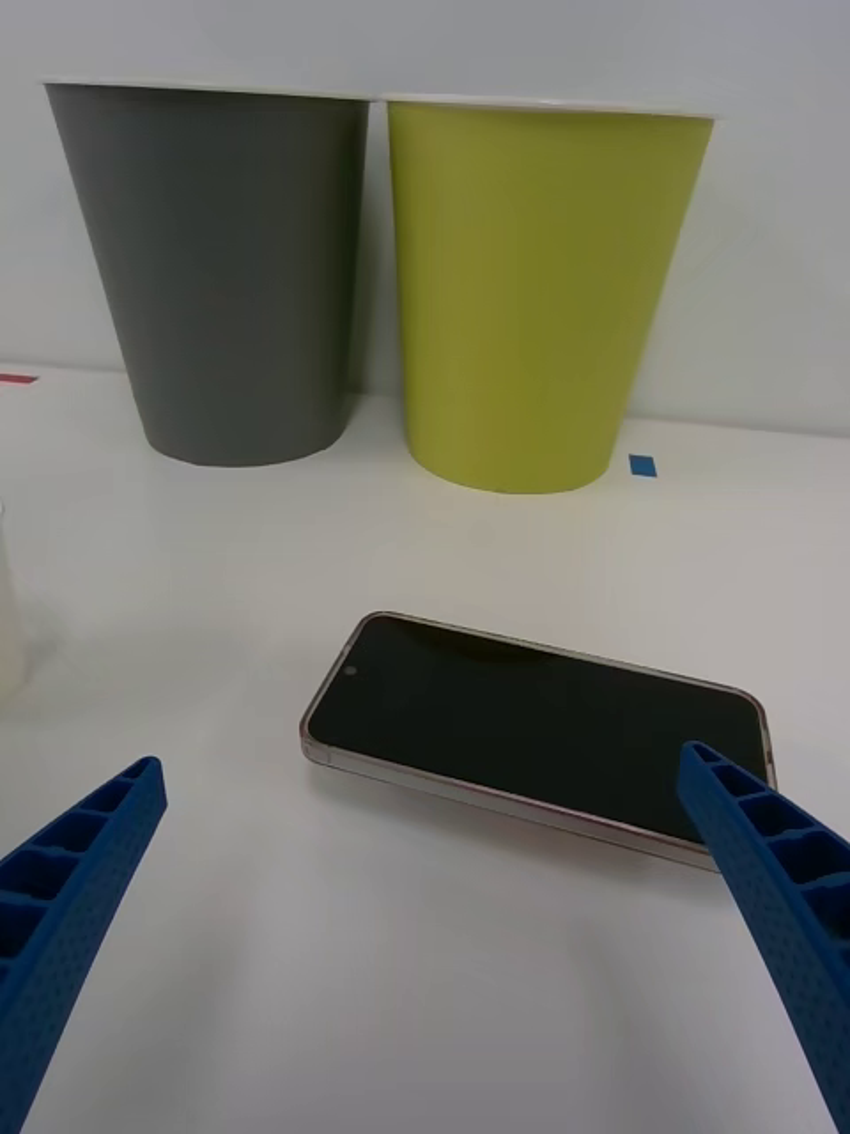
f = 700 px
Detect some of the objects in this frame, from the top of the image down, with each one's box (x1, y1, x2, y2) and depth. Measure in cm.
1. dark gray bin: [46, 83, 368, 466], 40.5 cm
2. yellow-green bin: [388, 99, 714, 493], 38.3 cm
3. black smartphone: [301, 613, 776, 868], 24.3 cm

